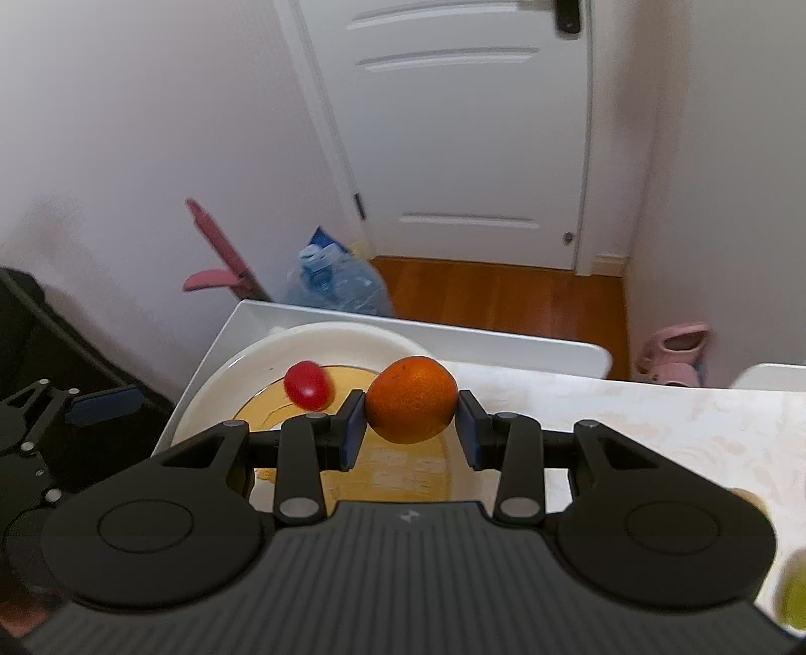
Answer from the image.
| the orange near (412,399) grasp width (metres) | 0.034 |
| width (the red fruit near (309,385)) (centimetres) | 3.5 |
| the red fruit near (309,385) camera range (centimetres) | 22.8 |
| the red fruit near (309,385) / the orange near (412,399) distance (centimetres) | 12.2 |
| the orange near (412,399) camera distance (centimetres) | 12.6 |
